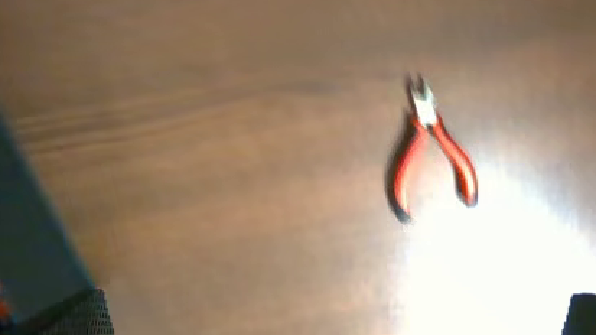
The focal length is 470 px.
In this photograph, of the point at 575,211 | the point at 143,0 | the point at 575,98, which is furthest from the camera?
the point at 575,211

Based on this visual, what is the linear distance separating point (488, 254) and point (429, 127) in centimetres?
12.8

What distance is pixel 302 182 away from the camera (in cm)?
37.5

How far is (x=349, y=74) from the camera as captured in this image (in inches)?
13.86

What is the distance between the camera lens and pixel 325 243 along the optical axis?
0.39m

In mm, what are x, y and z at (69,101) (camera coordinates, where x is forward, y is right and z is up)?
(354, -166, 49)

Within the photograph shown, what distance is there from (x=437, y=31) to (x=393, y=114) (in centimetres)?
7.2

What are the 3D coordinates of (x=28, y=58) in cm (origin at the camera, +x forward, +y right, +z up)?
(34.5, -19.2, 7.8)

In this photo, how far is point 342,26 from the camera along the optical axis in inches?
13.48

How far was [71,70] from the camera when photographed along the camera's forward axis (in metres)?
0.35

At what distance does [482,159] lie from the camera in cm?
37.3

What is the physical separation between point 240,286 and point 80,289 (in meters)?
0.12

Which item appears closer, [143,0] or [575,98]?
[143,0]

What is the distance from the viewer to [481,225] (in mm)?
389

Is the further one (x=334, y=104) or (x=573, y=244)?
(x=573, y=244)

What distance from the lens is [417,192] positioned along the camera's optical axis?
380mm

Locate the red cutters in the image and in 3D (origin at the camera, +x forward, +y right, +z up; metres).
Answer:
(424, 111), at (0.360, 0.100, 0.044)

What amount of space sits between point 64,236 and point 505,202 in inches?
14.08
